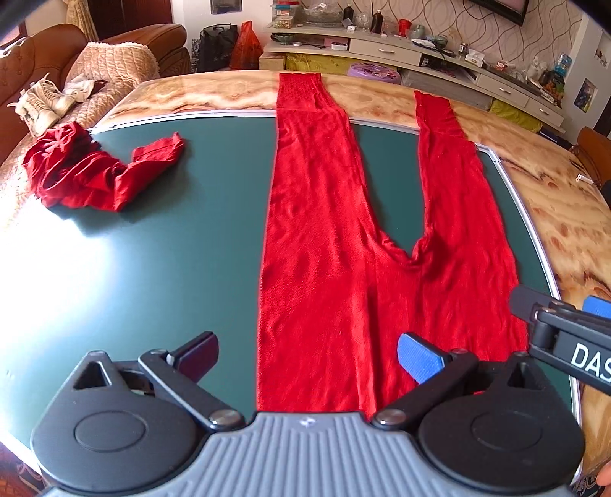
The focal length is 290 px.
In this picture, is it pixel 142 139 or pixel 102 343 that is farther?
pixel 142 139

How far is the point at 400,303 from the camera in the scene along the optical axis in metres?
0.26

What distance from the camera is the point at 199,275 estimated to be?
0.880ft

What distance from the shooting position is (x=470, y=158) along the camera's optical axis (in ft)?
1.37

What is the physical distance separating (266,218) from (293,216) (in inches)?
1.17

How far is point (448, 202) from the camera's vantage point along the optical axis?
34.9cm

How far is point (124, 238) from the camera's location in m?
0.29

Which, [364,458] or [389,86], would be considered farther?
[389,86]

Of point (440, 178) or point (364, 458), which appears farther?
point (440, 178)

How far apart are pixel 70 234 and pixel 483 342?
1.719ft

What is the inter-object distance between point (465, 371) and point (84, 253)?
0.39 metres

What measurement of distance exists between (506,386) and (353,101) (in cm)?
59.2

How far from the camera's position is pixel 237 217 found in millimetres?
309

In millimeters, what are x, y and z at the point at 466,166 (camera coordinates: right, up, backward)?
(263, 166, -401)

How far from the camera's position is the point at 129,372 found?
3.07 inches

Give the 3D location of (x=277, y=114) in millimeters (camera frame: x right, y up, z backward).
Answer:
(-52, 252, -425)

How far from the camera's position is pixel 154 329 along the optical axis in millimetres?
236

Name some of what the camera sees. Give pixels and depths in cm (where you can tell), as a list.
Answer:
- sofa [95, 65]
- dark green mat [191, 229]: 29.7 cm
- crumpled red garment [91, 172]: 28.7 cm
